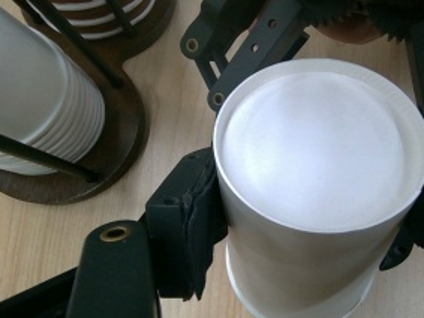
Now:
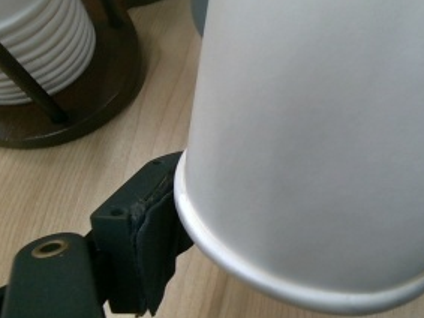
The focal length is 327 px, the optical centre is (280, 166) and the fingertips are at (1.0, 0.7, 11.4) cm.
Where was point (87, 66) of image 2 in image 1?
[102, 130]
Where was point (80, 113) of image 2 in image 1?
[107, 168]
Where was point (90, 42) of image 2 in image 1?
[101, 111]
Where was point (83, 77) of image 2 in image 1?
[100, 140]
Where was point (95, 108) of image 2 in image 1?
[116, 164]
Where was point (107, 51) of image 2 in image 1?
[114, 110]
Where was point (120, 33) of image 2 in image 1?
[122, 92]
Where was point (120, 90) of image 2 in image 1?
[135, 138]
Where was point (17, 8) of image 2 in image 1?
[42, 117]
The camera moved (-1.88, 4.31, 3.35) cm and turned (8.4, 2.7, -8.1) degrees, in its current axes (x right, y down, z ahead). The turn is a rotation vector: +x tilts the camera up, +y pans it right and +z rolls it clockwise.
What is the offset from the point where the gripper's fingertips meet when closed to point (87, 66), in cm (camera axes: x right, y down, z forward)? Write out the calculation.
Match in image 1: (102, 130)
Lens distortion: small
Corrected for the turn = (102, 130) rotated by (-8.4, -2.7, 8.1) degrees = (87, 151)
Shift in y = 151 - 66 = 85 px
Pixels from centre = 151 - 166 = -15 px
Depth = (focal length · move down - pixels from centre · move ahead) / shift = (327 · 4.31 - (-15) · 3.35) / 85 = (1409.37 - (-50.25)) / 85 = 1459.62 / 85 = 17.2 cm
Right of the camera ≈ -10.3 cm
Down from the camera ≈ -5.3 cm
Offset = (right, down, depth) - fingertips = (-10.3, -5.3, 17.2) - (1.0, 0.7, 11.4) = (-11.3, -6.0, 5.8) cm
Is that point where the fingertips would close? no
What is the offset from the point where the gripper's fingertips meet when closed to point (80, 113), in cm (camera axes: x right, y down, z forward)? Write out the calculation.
Match in image 1: (107, 168)
Lens distortion: small
Corrected for the turn = (107, 168) rotated by (-8.4, -2.7, 8.1) degrees = (84, 190)
Shift in y = 190 - 113 = 77 px
Pixels from centre = 190 - 166 = 24 px
Depth = (focal length · move down - pixels from centre · move ahead) / shift = (327 · 4.31 - 24 · 3.35) / 77 = (1409.37 - 80.4) / 77 = 1328.97 / 77 = 17.3 cm
Right of the camera ≈ -10.7 cm
Down from the camera ≈ -2.9 cm
Offset = (right, down, depth) - fingertips = (-10.7, -2.9, 17.3) - (1.0, 0.7, 11.4) = (-11.7, -3.6, 5.9) cm
Is that point where the fingertips would close? no
